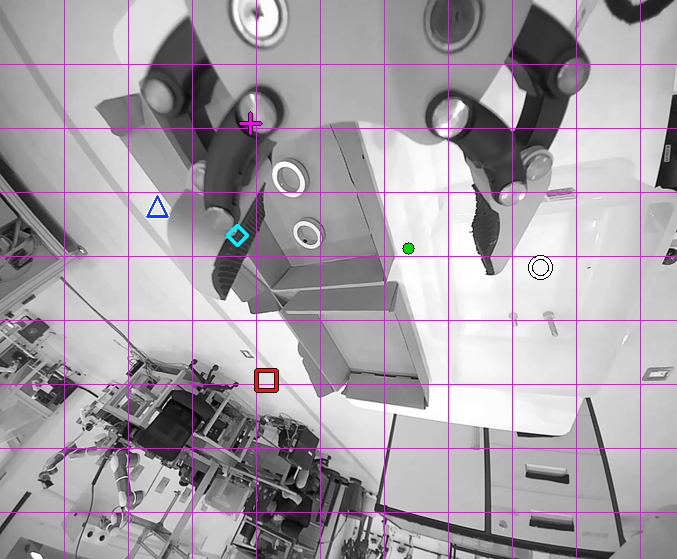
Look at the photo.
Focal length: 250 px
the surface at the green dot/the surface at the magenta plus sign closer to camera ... the surface at the magenta plus sign
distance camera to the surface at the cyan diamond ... 90 mm
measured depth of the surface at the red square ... 2853 mm
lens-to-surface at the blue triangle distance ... 1561 mm
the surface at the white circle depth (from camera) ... 343 mm
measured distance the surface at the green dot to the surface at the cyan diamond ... 323 mm
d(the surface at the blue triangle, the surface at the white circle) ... 2003 mm
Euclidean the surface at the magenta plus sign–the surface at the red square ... 3144 mm
